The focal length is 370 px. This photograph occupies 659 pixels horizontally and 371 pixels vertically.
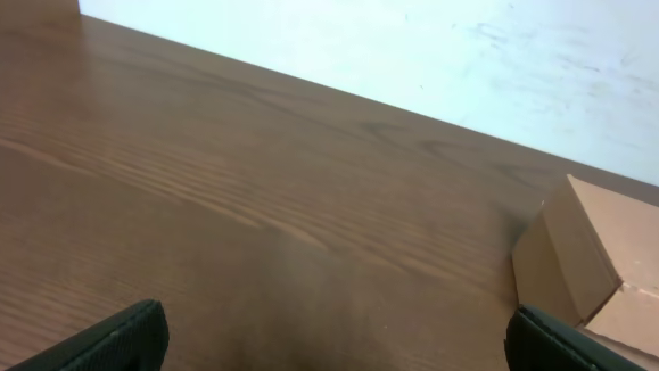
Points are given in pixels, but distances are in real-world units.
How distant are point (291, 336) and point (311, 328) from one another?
0.051ft

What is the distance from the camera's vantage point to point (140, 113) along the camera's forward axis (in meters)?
0.437

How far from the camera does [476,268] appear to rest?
13.79 inches

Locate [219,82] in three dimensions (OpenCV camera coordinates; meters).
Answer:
(-0.161, -0.150, 0.544)

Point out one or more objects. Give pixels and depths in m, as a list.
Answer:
- pale wall (422, 43): 0.547 m

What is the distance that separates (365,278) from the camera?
311mm

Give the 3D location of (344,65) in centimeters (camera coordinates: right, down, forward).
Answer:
(2.4, -19.0, 59.0)

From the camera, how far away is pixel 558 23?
49.4 centimetres

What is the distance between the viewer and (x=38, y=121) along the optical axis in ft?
1.261

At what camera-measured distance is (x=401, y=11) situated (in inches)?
20.82

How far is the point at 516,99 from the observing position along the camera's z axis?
0.562 m

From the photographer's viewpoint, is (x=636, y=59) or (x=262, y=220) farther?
(x=636, y=59)

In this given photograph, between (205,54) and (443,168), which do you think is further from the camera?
(205,54)

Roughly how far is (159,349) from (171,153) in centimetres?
32.9

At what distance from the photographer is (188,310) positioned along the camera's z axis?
0.839ft

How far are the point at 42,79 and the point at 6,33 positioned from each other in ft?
0.502

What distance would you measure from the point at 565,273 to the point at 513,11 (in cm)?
39.0

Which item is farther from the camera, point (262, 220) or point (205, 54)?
point (205, 54)
